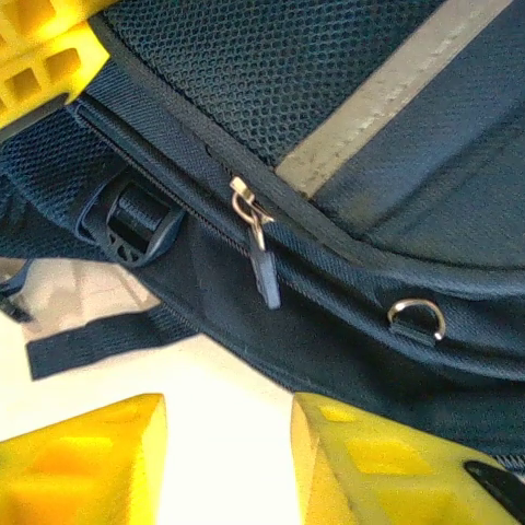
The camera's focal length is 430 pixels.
[request] The grey strip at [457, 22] would fall on which page of a book spread, left or right, if the image is printed mirrored?
[reply] Left
[request] To hide the grey strip, which half of the photo should you cover, the right or left?
[reply] Right
